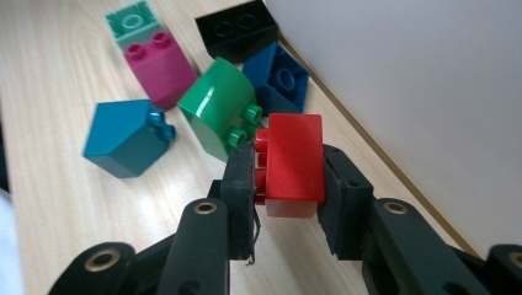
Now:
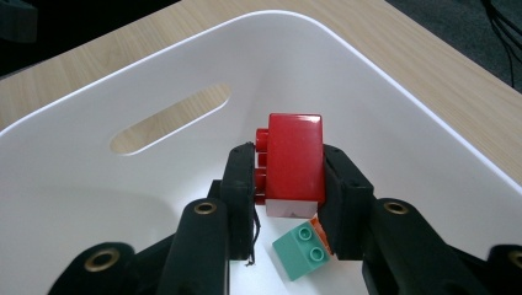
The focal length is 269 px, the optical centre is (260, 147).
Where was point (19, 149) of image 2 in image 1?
out of view
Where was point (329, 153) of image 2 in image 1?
on the gripper
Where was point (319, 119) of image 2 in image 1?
moved
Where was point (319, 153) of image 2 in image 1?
on the gripper
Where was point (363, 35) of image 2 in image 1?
out of view
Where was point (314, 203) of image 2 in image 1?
on the gripper
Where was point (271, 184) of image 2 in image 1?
moved
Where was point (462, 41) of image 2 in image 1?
out of view
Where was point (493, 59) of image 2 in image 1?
out of view
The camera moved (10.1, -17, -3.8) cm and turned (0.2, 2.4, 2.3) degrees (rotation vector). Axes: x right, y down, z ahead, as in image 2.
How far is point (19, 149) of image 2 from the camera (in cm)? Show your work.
Same point in image 1: out of view, so can't triangulate
Estimated depth ≈ 12.3 cm
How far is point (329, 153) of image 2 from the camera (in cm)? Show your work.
Same point in image 1: it moves with the camera, so can't triangulate
Estimated depth ≈ 9.5 cm
